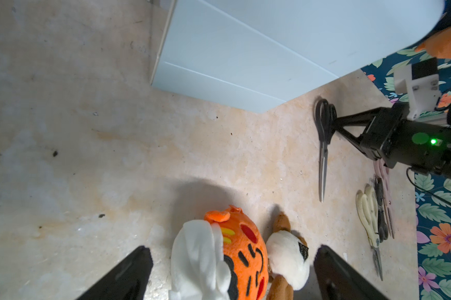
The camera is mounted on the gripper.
the black-handled scissors at x=325, y=115 horizontal offset from tool tip: 0.157 m right
the black-handled scissors at x=325, y=115 z distance from camera: 0.301 m
Aim at the black-handled scissors at x=325, y=115 image vertical direction: up
